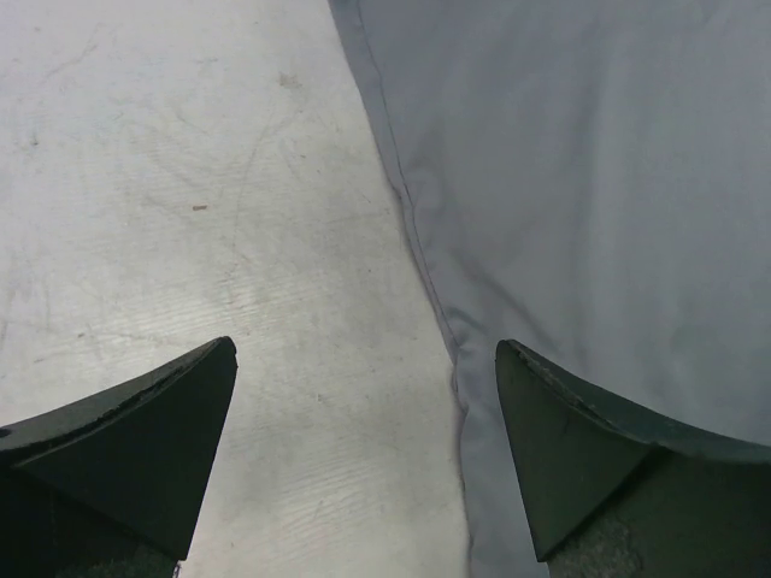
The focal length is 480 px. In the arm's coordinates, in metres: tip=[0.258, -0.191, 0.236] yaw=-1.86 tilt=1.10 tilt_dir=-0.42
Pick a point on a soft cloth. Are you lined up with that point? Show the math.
Soft cloth: at (576, 145)
Spot straight below the gripper: (309, 372)
Offset right in the image ≈ 0.127 m
Offset up in the image ≈ 0.119 m
Image right, in the arm's axes = (cos(yaw), sin(yaw)) = (cos(-1.86), sin(-1.86)) = (-0.285, -0.958)
Image up, in the arm's axes = (-sin(yaw), cos(yaw)) = (0.958, -0.285)
Move = offset right × image right + offset up × image up = 0.127 × (-0.285, -0.958) + 0.119 × (0.958, -0.285) = (0.078, -0.156) m
Target = tip + move = (0.258, -0.191) + (0.078, -0.156) = (0.336, -0.347) m
Distance to move = √(0.078² + (-0.156)²) = 0.174 m
Lined up (within 0.02 m)? 0.174 ≥ 0.02, so no
